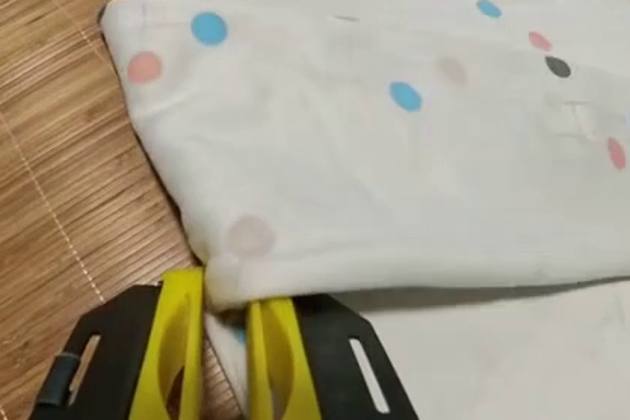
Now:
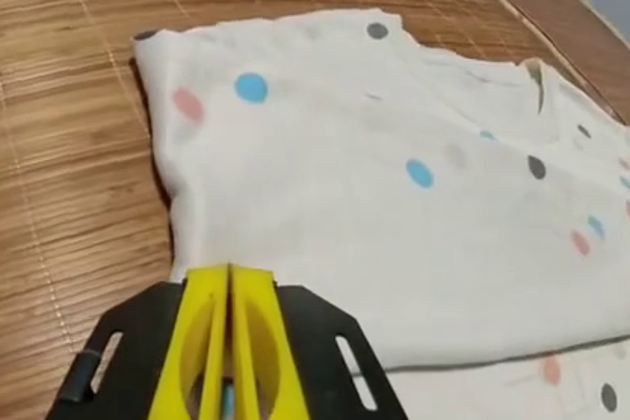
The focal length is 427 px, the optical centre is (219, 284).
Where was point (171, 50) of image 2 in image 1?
[134, 12]
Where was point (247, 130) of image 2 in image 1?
[229, 74]
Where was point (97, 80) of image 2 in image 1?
[77, 60]
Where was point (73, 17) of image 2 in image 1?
[38, 6]
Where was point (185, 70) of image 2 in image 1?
[150, 31]
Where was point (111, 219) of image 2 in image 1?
[121, 186]
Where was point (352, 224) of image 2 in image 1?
[349, 133]
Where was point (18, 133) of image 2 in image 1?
[19, 133]
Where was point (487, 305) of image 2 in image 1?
[505, 185]
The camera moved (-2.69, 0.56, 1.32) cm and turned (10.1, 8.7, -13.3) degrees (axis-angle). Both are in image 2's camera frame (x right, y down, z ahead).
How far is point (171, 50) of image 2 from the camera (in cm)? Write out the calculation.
Match in image 1: (134, 12)
Lens distortion: too large to triangulate
Depth ≈ 26.4 cm
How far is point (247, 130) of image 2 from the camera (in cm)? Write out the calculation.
Match in image 1: (229, 74)
Lens distortion: too large to triangulate
Depth ≈ 26.0 cm
